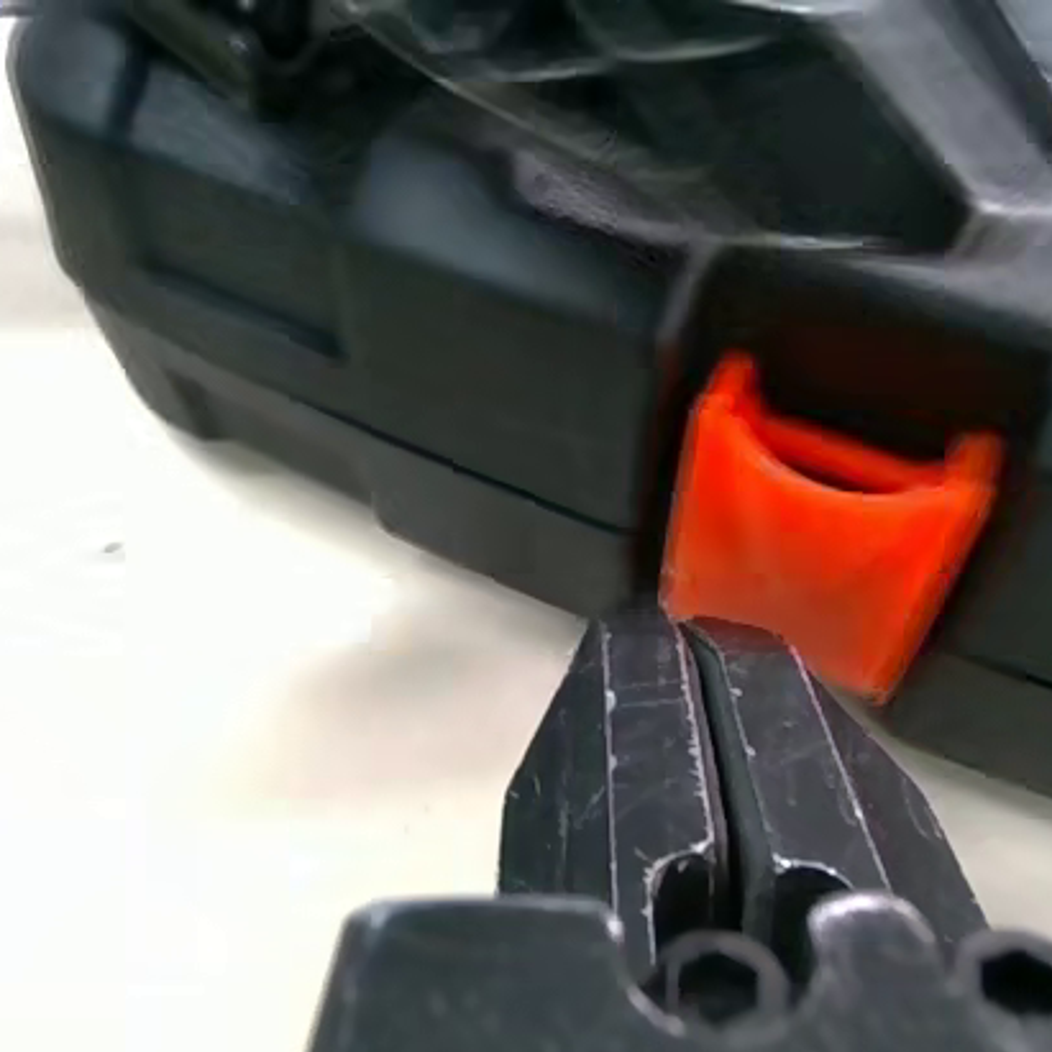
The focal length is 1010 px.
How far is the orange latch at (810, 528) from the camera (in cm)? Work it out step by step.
Physical size: about 3.0 cm
Endpoints: (674, 485), (957, 576)
Size in pixels = sqrt((957 - 674)^2 + (576 - 485)^2) = 297 px
Depth = focal length * physical size / size in pixels = 1010 * 3.0 / 297 = 10.2 cm
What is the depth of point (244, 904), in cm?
12.0
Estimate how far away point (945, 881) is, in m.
0.06
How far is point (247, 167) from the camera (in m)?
0.11
